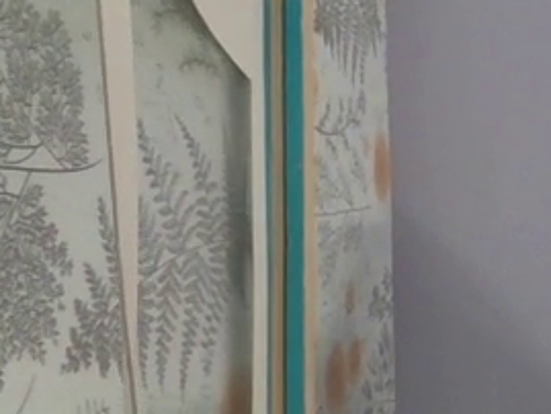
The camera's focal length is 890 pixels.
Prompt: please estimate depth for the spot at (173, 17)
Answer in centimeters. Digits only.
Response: 31.9

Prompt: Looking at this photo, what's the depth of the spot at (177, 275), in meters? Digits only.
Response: 0.317

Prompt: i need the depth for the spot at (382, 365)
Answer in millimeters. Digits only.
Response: 612

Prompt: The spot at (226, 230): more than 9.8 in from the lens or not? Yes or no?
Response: Yes

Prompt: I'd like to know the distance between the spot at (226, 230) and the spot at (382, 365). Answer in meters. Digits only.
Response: 0.285

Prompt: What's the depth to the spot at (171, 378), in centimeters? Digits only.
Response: 31.0

